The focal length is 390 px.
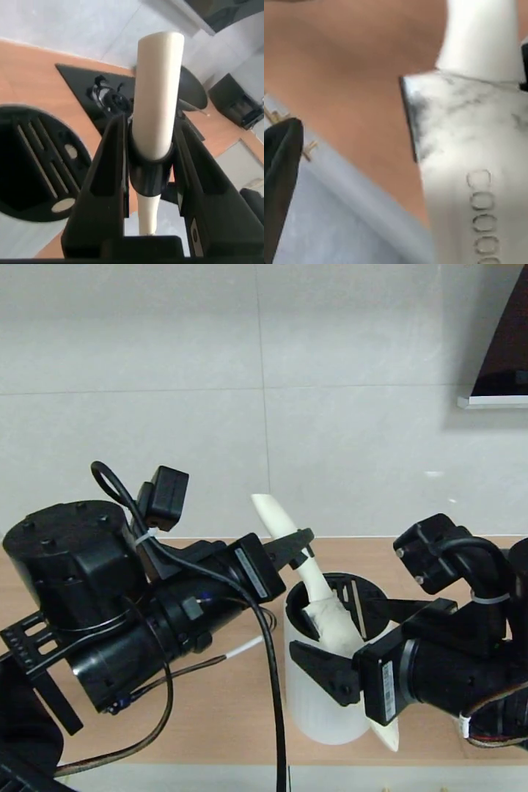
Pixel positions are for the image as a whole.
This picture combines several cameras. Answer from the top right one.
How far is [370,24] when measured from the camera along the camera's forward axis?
641 mm

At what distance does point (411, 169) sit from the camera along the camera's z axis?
466 millimetres

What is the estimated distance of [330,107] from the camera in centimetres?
55.2

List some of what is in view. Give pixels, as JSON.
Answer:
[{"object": "flat white blade", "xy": [474, 211]}]

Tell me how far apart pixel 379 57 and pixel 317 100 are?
0.114 meters

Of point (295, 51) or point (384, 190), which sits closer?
point (384, 190)

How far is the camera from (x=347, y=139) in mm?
513

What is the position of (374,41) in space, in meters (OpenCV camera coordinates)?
(-0.031, -0.141, 0.616)

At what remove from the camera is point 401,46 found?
0.600 metres

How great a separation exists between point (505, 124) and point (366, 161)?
38.7 cm

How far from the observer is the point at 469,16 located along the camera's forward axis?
11.3 centimetres

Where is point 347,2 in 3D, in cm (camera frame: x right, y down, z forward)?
(-8.2, -22.2, 68.6)

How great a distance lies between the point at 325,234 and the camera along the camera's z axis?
4.506 ft

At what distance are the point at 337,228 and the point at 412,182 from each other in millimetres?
984

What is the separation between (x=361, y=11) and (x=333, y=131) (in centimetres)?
24.6

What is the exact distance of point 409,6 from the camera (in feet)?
2.136
